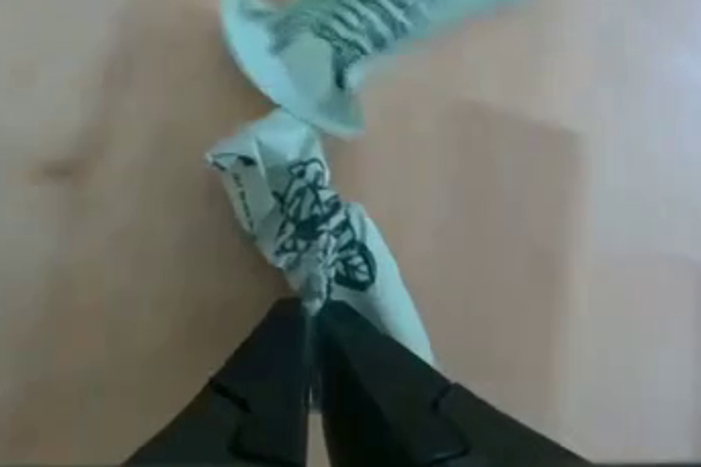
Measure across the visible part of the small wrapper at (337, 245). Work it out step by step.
Actual size ≈ 1.7 cm
Endpoints: (289, 277), (374, 222)
Apparent size = √((374 − 289)² + (277 − 222)²) = 101 px
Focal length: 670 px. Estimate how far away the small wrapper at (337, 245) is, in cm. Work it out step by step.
Distance = focal length × actual size ÷ apparent size = 670 × 1.7 ÷ 101 = 11.3 cm
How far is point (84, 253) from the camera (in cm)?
10.5
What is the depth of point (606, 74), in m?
0.13
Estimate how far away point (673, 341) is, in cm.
12.6
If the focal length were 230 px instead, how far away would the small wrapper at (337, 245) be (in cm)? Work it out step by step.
Distance = focal length × actual size ÷ apparent size = 230 × 1.7 ÷ 101 = 3.9 cm
